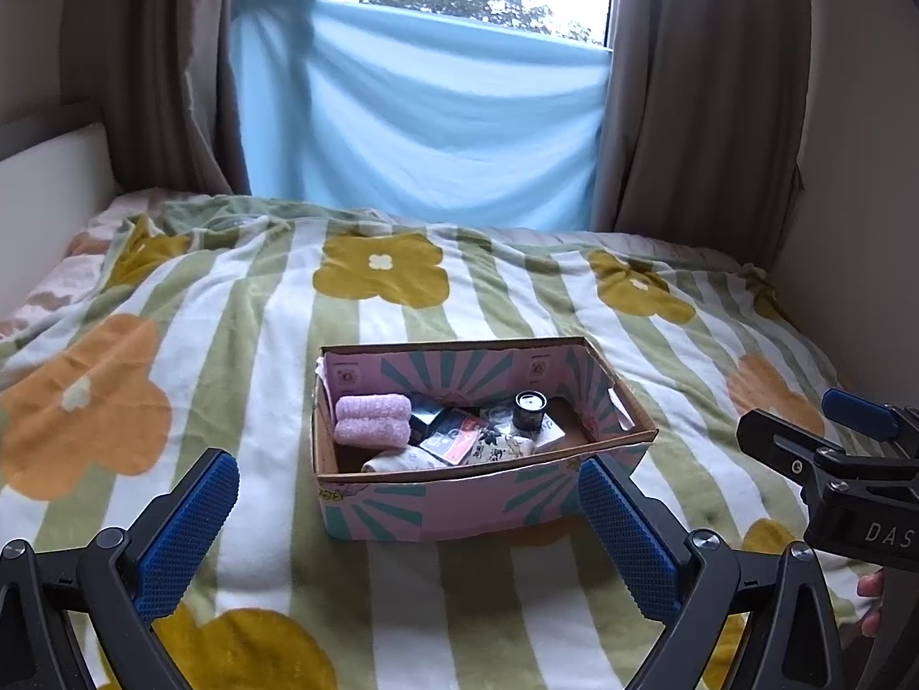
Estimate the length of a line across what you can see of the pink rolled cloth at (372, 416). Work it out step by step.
True span ≈ 5.4 cm
Endpoints: (372, 395), (372, 449)
Span in the image = 449 − 395 = 54 px
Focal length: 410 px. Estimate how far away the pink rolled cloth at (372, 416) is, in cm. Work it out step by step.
Depth = focal length × true span / span in the image = 410 × 5.4 / 54 = 41.0 cm
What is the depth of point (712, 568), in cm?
5.3
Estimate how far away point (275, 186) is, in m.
1.101
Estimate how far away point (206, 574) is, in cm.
29.6
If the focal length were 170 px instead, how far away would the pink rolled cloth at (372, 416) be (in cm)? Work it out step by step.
Depth = focal length × true span / span in the image = 170 × 5.4 / 54 = 17.0 cm
